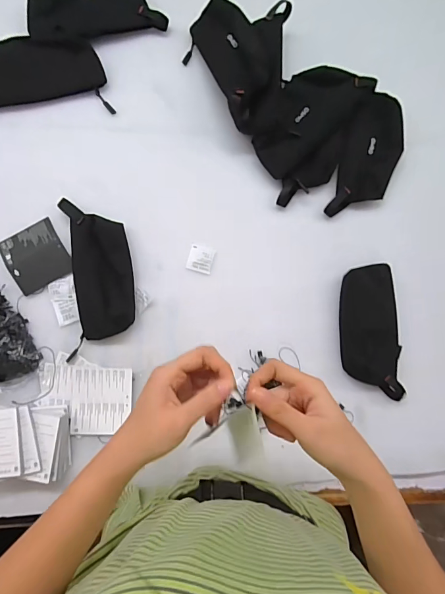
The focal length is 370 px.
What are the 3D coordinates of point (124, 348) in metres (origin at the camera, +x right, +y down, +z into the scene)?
(-0.153, 0.079, 0.568)

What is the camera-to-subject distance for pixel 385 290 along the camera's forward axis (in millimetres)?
593

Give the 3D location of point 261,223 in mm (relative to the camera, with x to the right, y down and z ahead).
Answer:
(65, -121, 603)

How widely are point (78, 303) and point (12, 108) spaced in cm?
34.4

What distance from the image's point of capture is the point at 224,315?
1.944ft

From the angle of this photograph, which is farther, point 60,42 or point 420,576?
point 60,42

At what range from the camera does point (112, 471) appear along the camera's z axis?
318mm

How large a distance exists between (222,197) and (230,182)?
2.9 cm

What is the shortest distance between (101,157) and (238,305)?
0.334 meters

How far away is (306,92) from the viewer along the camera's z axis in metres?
0.585

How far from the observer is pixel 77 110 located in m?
0.605

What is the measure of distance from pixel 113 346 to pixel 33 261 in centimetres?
18.0

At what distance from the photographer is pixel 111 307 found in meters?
0.544

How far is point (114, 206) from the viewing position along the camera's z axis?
0.597m

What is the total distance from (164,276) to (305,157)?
29.2 cm

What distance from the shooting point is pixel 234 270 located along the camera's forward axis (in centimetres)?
59.5

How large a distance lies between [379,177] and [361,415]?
1.278ft

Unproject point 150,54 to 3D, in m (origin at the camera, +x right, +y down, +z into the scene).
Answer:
(-0.121, -0.406, 0.613)

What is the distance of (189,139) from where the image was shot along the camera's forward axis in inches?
24.32

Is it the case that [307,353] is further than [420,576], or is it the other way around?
[307,353]
